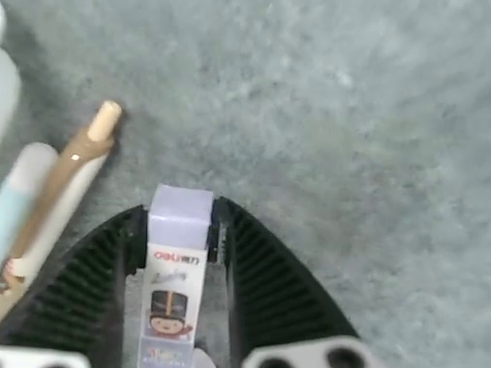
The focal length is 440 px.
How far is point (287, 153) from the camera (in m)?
0.13
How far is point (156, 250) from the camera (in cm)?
12.3
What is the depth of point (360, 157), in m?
0.13
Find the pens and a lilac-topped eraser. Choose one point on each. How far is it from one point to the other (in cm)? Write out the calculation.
Pens: pixel (28, 226), depth: about 13.4 cm
Lilac-topped eraser: pixel (175, 271), depth: about 12.5 cm
Difference in the image plane: about 4.7 cm
Depth difference = 13.4 - 12.5 = 0.9 cm
Total distance = sqrt(difference in the image plane^2 + depth difference^2) = sqrt(4.7^2 + 0.9^2) = 4.8 cm
